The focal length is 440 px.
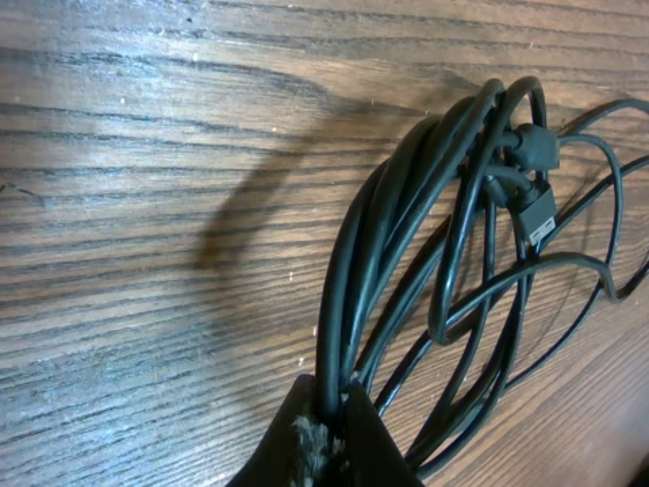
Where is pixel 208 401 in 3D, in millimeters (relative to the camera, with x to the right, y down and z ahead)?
(-34, 46, 129)

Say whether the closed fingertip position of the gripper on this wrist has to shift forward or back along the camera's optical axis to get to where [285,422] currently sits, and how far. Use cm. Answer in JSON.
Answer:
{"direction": "back", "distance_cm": 2.4}

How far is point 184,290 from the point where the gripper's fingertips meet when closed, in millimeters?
48

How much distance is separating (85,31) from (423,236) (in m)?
0.117

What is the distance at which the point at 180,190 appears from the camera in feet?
0.356

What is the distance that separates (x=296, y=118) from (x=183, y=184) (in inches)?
1.41

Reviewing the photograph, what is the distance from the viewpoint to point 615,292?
0.913 ft

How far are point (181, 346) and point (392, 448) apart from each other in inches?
2.92

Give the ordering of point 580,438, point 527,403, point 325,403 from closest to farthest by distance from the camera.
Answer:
1. point 325,403
2. point 527,403
3. point 580,438

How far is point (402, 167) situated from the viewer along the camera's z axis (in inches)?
4.15

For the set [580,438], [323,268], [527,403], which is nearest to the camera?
[323,268]

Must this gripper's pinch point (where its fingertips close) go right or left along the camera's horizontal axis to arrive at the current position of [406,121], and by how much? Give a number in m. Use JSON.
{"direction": "right", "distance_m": 0.025}

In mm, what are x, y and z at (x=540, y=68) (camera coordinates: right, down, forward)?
(89, -72, 177)

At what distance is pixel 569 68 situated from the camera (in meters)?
0.189

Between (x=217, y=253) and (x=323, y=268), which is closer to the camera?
(x=217, y=253)

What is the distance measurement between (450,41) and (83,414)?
0.507 feet

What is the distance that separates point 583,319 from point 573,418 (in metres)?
0.086

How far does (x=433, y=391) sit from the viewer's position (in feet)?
0.631

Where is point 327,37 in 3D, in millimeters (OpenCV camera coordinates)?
(1, -57, 120)

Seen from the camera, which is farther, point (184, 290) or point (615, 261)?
point (615, 261)

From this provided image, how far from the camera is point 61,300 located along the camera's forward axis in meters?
0.100

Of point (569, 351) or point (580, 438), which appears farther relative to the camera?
point (580, 438)

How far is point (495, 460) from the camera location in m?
0.246

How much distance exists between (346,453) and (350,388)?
0.021 m

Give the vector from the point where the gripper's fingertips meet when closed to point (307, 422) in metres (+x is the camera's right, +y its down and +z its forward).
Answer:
(-0.004, -0.005, -0.024)

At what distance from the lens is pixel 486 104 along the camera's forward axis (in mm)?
119

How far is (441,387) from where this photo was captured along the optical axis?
19.5 centimetres
